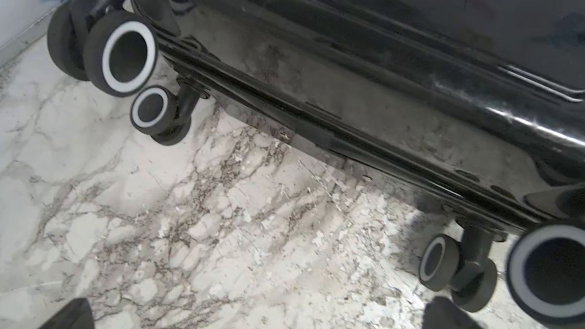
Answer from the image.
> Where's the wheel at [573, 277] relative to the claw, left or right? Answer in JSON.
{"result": "right"}
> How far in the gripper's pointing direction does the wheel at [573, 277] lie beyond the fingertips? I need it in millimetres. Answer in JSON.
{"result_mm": 53}
